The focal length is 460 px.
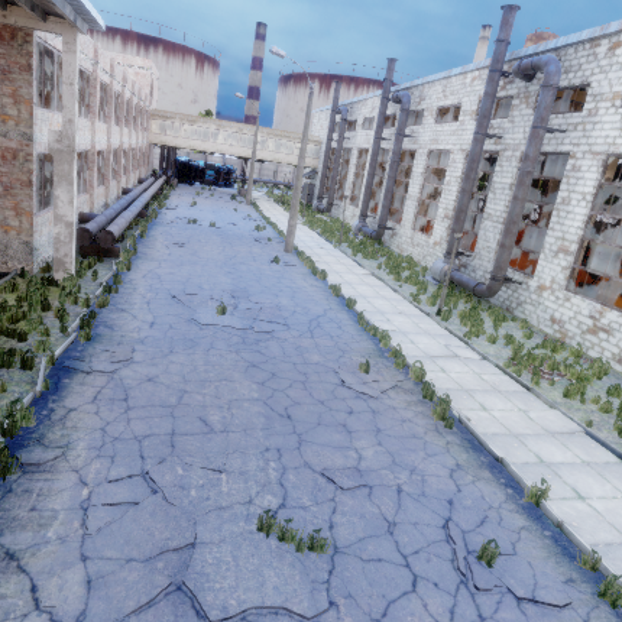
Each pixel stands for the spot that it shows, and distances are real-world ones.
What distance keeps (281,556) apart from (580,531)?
505 centimetres

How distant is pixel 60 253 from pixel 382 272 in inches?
618

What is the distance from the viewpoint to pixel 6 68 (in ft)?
44.1

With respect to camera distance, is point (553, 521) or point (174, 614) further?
point (553, 521)

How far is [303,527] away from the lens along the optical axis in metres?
6.93

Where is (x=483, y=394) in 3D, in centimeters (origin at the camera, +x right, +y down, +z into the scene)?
(447, 212, 1234)

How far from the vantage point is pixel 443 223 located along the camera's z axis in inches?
1052

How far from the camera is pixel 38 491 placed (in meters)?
6.69

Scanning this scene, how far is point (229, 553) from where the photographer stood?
6212 millimetres

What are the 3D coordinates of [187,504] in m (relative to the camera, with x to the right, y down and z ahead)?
(-1.84, 2.83, 6.93)

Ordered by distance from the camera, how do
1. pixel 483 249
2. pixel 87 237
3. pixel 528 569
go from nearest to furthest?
pixel 528 569
pixel 87 237
pixel 483 249

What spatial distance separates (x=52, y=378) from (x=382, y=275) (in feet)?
57.5

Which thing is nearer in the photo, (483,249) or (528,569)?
(528,569)

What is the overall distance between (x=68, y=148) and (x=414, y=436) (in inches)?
512

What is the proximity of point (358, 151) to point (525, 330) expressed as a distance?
27.7 metres

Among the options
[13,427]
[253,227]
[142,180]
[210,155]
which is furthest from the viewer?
[210,155]

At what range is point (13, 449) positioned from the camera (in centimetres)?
741

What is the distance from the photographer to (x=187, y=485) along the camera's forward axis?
7249 mm

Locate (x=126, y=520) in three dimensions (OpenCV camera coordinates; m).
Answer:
(-2.56, 2.87, 6.46)

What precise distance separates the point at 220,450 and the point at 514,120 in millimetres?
20469

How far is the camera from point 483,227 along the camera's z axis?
2310 cm

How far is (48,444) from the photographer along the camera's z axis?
25.1 ft

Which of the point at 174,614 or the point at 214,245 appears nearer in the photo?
the point at 174,614
